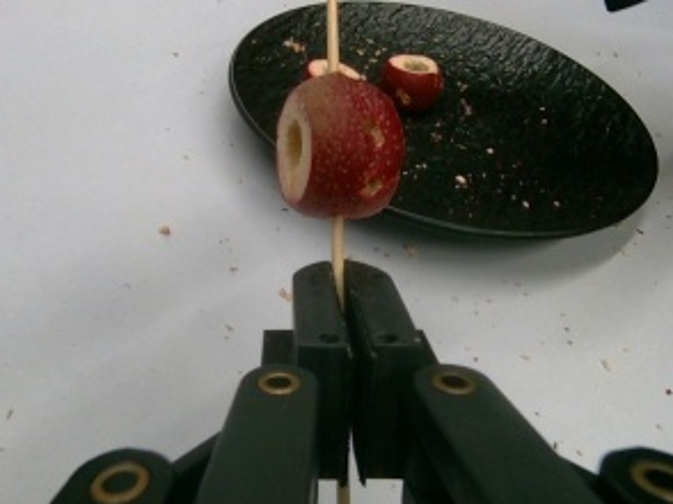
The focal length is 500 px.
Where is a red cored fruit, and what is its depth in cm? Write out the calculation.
Pixel: (337, 129)
Opposite edges: (341, 76), (341, 216)
Apparent size = 216 - 76 = 140 px
True size: about 2.3 cm
Distance = focal length * true size / apparent size = 500 * 2.3 / 140 = 8.2 cm
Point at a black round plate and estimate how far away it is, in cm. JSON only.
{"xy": [529, 163], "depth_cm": 23.6}
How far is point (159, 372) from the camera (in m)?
0.155
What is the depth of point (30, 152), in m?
0.216
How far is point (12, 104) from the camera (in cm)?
23.7
